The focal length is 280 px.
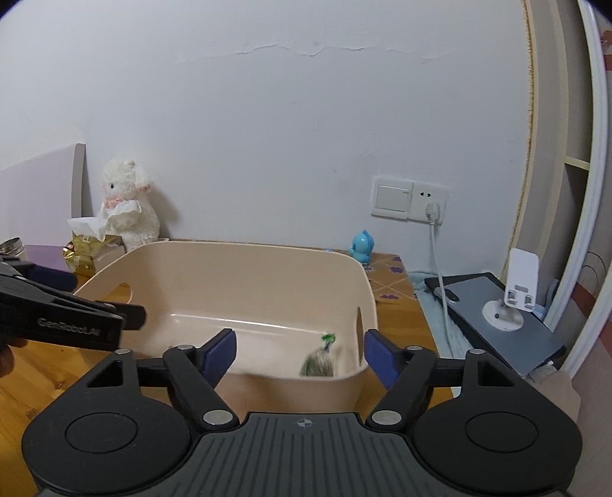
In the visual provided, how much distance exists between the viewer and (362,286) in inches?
11.59

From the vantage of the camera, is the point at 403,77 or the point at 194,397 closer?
the point at 194,397

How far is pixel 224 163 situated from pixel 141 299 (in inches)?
14.88

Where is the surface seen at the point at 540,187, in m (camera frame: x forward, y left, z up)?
(0.507, -0.591, 0.201)

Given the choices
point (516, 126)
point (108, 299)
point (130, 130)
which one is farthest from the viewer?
point (130, 130)

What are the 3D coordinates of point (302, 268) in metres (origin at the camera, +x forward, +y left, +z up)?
(0.351, 0.000, -0.001)

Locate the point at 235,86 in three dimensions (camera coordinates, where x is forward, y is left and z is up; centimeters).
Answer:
(51.4, 14.6, 39.2)

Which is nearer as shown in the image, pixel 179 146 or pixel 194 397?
pixel 194 397

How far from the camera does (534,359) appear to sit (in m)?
0.366

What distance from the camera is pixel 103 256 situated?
490mm

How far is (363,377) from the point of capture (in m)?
0.185

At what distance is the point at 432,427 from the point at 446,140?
2.085ft

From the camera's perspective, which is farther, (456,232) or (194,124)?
(456,232)

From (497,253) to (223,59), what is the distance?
2.672ft

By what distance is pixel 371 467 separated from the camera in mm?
43

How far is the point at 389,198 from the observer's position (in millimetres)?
594

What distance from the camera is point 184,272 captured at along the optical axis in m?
0.371

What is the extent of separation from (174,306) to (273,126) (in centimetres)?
41.1

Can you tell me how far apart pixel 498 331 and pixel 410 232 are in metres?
0.302

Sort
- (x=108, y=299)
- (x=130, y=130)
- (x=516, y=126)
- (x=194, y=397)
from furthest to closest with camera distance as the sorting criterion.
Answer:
(x=130, y=130) > (x=516, y=126) > (x=108, y=299) > (x=194, y=397)

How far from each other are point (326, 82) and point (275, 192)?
10.56 inches

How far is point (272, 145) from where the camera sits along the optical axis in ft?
1.877

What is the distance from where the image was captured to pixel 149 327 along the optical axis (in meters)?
0.356
